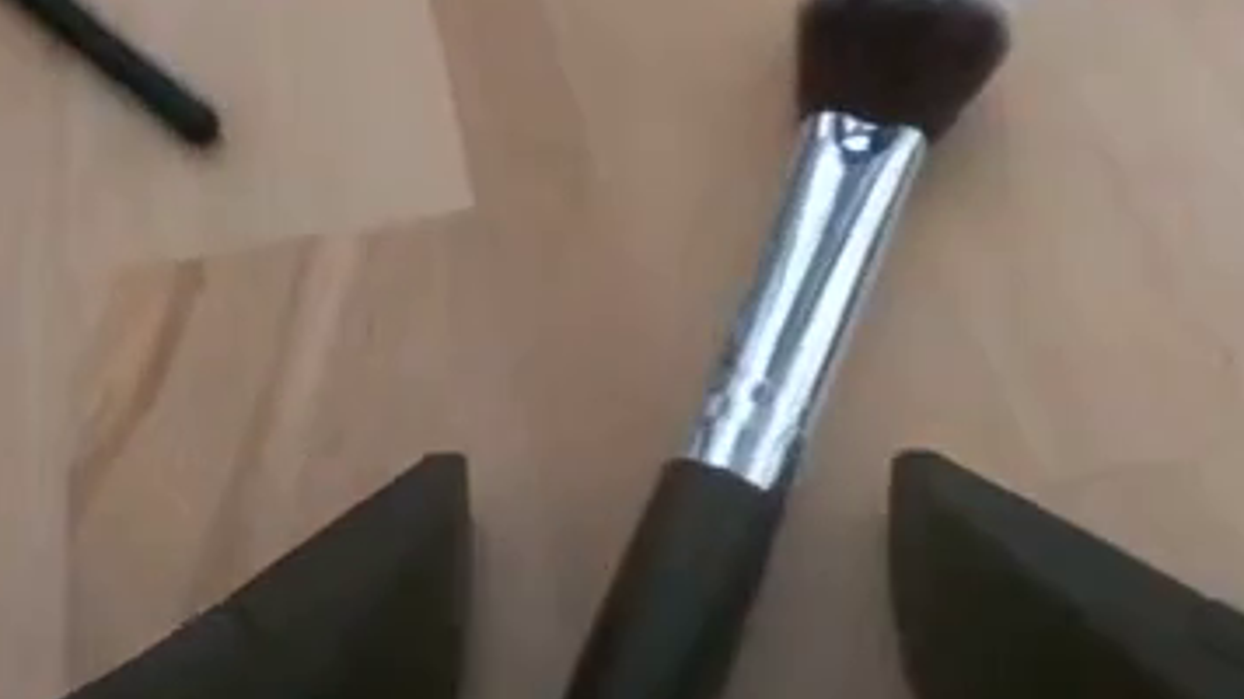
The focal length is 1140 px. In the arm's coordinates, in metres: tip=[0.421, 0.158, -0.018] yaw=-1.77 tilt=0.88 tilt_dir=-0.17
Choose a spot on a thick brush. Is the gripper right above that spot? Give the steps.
Thick brush: at (784, 340)
Where the gripper would land: (689, 502)
Offset right in the image ≈ 0.009 m
Offset up in the image ≈ 0.011 m
Image right, in the arm's axes = (cos(yaw), sin(yaw)) = (cos(-1.77), sin(-1.77)) = (-0.198, -0.980)
Image up, in the arm's axes = (-sin(yaw), cos(yaw)) = (0.980, -0.198)
Move = offset right · image right + offset up · image up = 0.009 · (-0.198, -0.980) + 0.011 · (0.980, -0.198) = (0.009, -0.011) m
New position = tip + move = (0.421, 0.158) + (0.009, -0.011) = (0.430, 0.147) m
Distance to move = √(0.009² + (-0.011)²) = 0.014 m
Lined up (within 0.02 m)? 0.014 < 0.02, so yes
